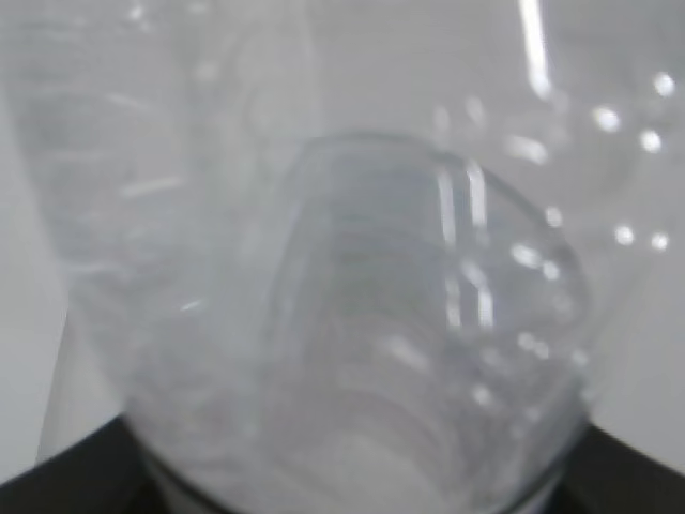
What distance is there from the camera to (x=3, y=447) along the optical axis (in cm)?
39.8

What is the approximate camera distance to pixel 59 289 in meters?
0.488

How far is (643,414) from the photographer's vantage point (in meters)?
0.301

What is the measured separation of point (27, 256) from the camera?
0.448 metres

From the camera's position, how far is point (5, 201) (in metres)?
0.430

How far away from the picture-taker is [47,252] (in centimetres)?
47.6

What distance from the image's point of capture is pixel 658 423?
298 millimetres

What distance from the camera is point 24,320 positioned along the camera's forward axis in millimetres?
437

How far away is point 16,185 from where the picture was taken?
44.5 centimetres
